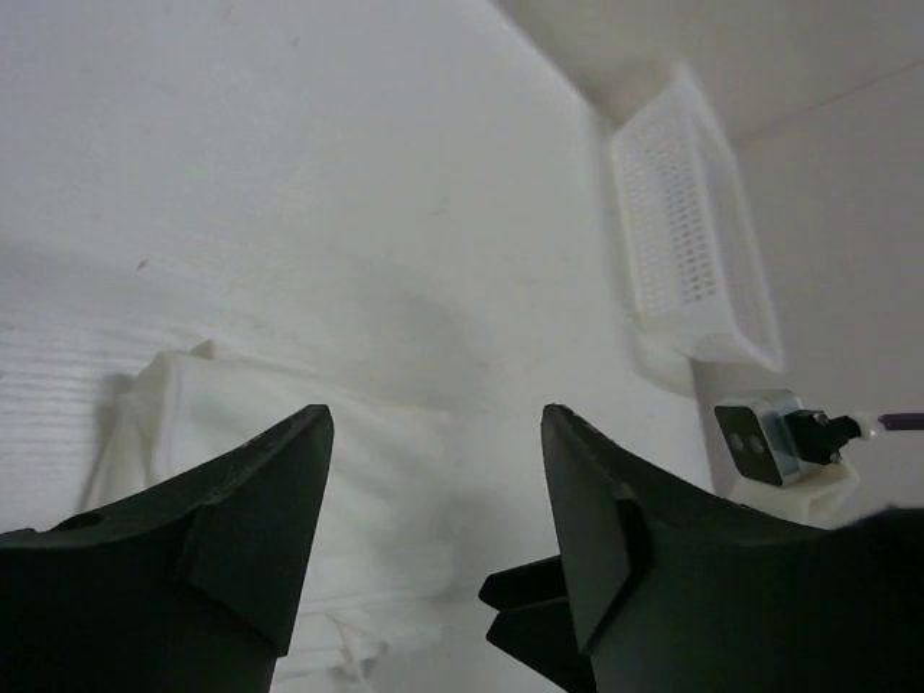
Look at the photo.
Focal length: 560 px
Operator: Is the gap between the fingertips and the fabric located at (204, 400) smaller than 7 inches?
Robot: Yes.
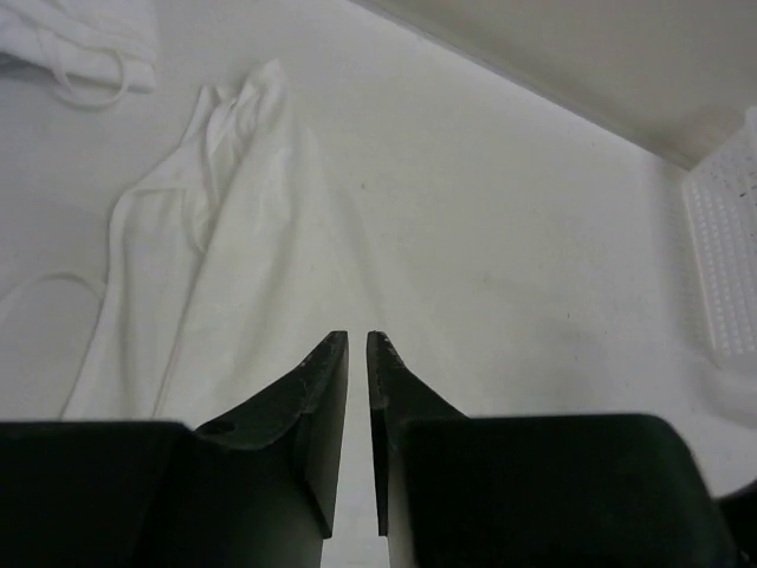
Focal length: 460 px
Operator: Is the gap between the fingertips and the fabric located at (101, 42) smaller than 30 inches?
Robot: Yes.
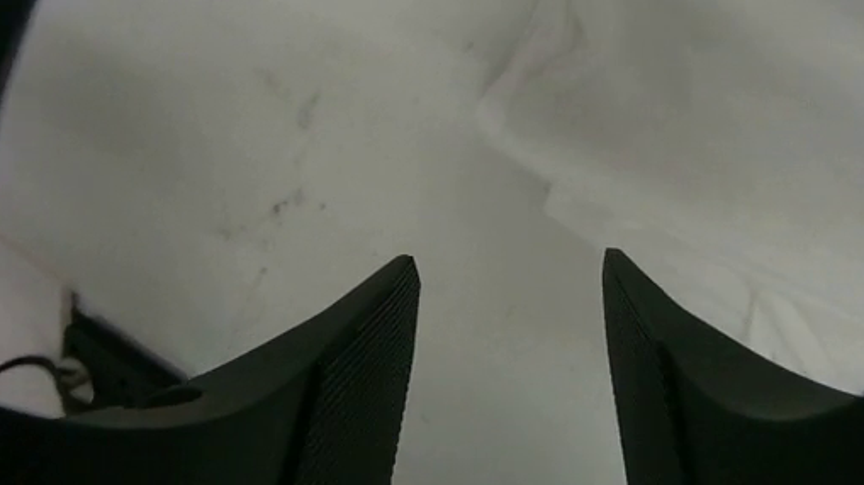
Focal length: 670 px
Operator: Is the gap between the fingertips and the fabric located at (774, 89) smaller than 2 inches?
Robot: No.
